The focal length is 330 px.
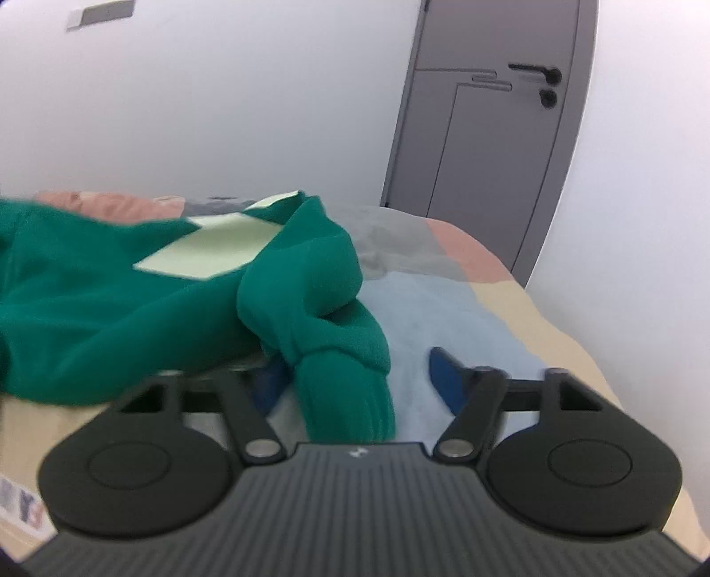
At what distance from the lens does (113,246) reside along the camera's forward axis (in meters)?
0.253

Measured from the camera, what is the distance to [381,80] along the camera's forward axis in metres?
1.276

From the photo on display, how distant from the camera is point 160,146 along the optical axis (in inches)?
42.71

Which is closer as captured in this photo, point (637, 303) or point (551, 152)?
point (637, 303)

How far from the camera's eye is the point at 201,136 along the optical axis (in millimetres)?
1136

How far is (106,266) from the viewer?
0.235 m

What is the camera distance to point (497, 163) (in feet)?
3.139

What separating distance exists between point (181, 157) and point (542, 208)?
1308mm

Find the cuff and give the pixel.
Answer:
(351,400)

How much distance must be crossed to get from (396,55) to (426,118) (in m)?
0.333

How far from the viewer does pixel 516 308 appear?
35.5 centimetres

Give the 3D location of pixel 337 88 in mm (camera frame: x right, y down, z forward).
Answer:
(-98, -777, 1236)

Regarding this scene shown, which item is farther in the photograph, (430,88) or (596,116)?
(430,88)

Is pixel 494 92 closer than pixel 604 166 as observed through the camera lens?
No

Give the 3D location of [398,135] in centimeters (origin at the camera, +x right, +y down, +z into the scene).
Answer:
(17.6, -65.9, 147.0)

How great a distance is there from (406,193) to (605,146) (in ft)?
3.094

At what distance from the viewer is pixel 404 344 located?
272mm

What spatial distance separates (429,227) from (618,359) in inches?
22.60
